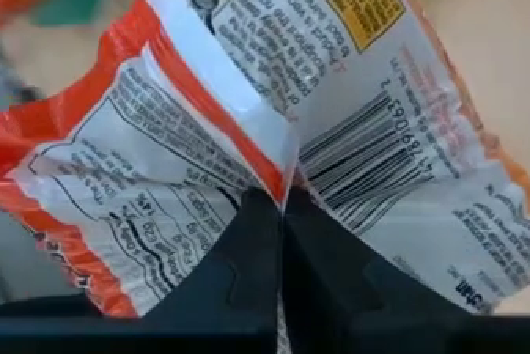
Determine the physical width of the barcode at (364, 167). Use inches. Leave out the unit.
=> 1.0
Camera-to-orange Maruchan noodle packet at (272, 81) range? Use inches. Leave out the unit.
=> 4.3
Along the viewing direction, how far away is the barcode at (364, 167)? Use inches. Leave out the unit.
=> 4.8
